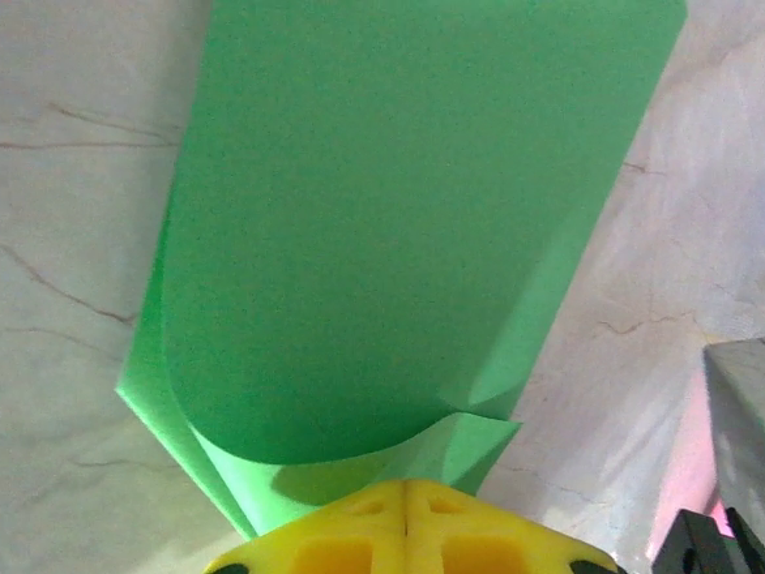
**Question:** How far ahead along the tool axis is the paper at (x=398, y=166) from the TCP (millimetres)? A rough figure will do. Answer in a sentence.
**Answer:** The axial distance from the jaws to the paper at (x=398, y=166) is 15 millimetres.

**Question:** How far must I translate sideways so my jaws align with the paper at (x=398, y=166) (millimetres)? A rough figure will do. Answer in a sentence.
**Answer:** The left/right displacement of the paper at (x=398, y=166) relative to the tool tip is 1 millimetre left.

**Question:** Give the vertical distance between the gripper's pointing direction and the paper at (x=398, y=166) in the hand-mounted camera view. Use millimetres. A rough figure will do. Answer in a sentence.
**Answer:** The up/down move of the end effector in its own frame that lines it up with the paper at (x=398, y=166) is 58 millimetres up.

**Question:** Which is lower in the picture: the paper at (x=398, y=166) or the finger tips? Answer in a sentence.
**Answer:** In the picture, the finger tips appear lower than the paper at (x=398, y=166).

